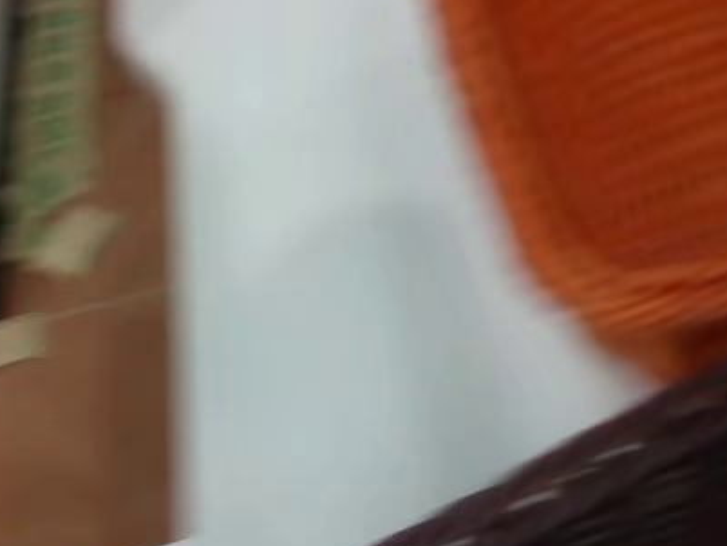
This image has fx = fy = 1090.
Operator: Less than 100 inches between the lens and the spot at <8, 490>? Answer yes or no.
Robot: Yes
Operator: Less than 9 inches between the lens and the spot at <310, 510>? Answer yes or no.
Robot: No
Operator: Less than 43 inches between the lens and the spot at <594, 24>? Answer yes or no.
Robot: Yes
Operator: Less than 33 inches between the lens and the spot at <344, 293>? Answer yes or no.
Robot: Yes
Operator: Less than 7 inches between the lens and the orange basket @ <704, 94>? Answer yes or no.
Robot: No
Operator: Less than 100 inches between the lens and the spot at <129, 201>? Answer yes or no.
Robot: Yes
